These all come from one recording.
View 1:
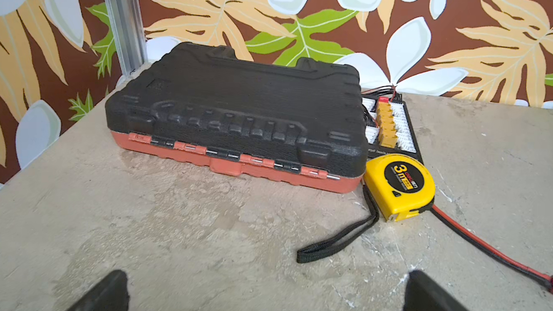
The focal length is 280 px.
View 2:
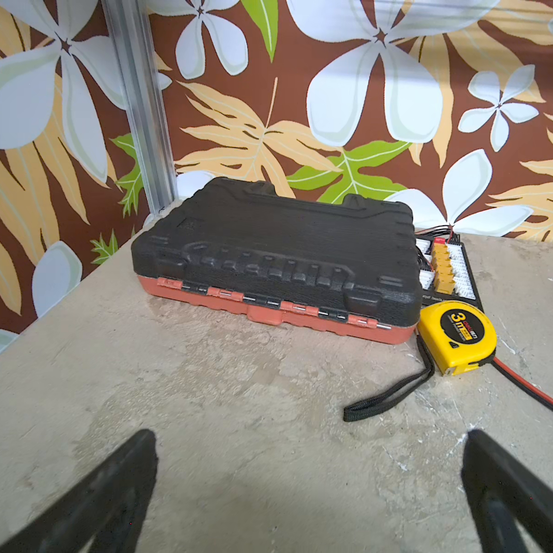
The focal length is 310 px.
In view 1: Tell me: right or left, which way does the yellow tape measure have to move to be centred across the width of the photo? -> left
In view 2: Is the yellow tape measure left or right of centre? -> right
